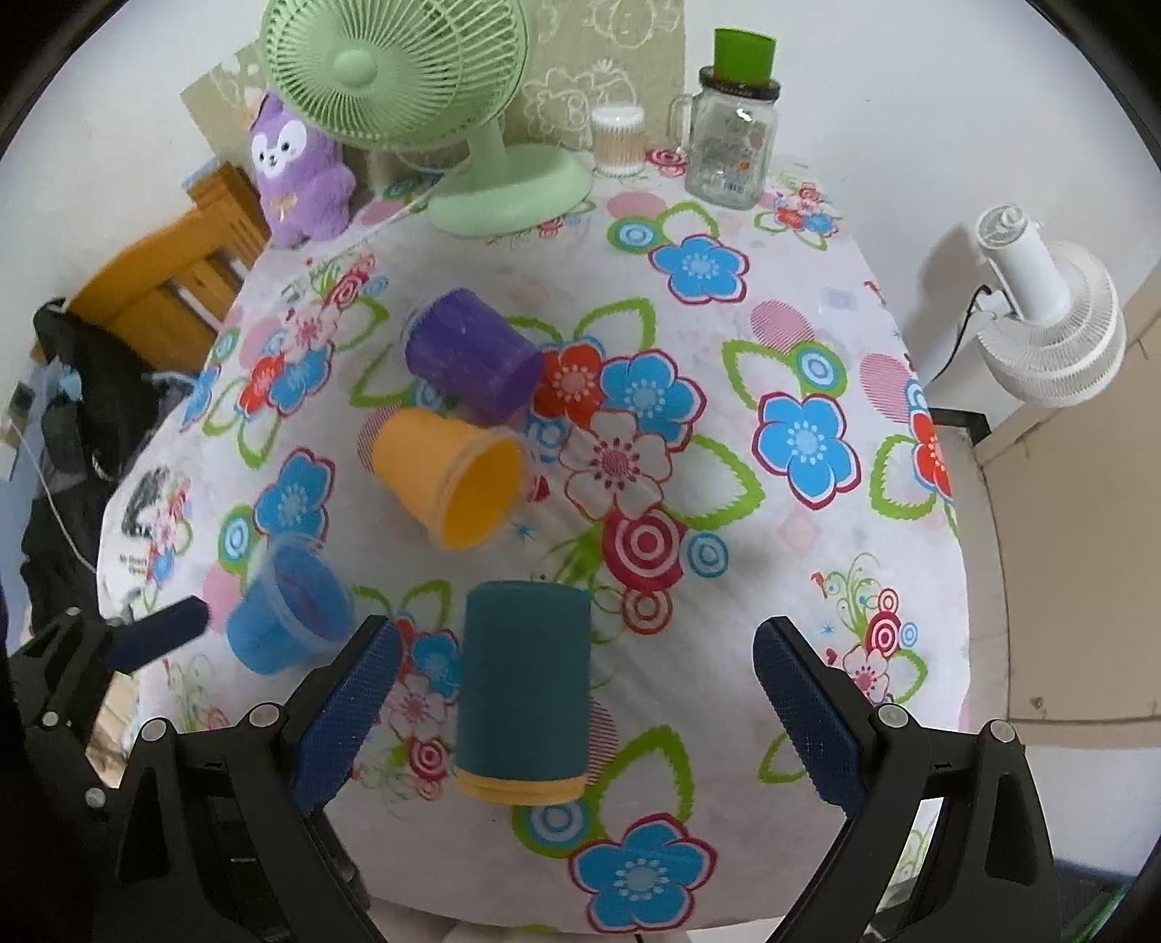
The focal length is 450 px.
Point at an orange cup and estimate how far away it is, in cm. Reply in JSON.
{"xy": [450, 474], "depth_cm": 20.8}
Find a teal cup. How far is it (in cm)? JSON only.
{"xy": [521, 688], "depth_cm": 19.0}
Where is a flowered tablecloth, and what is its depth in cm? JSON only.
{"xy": [800, 349], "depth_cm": 29.5}
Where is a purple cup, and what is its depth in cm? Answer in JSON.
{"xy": [473, 355], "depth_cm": 25.2}
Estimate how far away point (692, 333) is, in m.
0.307
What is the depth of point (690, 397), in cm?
28.9
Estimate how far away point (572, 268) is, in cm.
34.0
